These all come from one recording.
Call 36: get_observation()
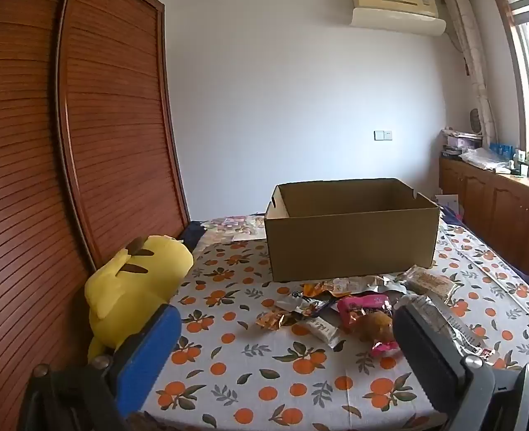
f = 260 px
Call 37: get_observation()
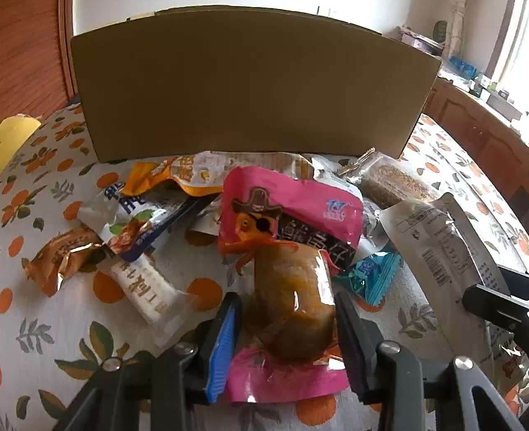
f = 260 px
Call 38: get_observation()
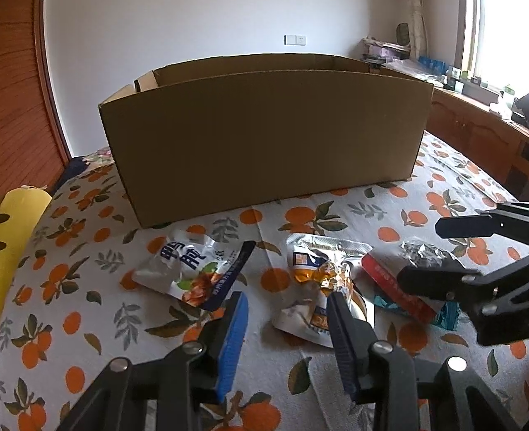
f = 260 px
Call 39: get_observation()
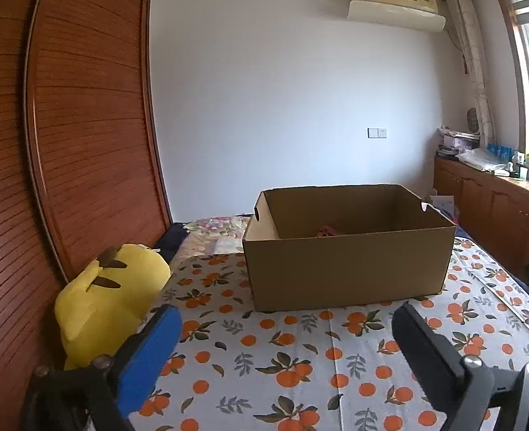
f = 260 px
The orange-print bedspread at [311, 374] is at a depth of 250 millimeters.
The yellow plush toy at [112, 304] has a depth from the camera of 509 millimeters.
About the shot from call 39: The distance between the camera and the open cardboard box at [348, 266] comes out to 322 millimeters.
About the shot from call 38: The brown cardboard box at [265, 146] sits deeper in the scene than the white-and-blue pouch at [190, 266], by 40 millimeters.
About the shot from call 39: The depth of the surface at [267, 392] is 234 millimeters.
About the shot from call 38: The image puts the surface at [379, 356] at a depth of 65 millimeters.
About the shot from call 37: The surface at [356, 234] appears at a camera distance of 127 millimeters.
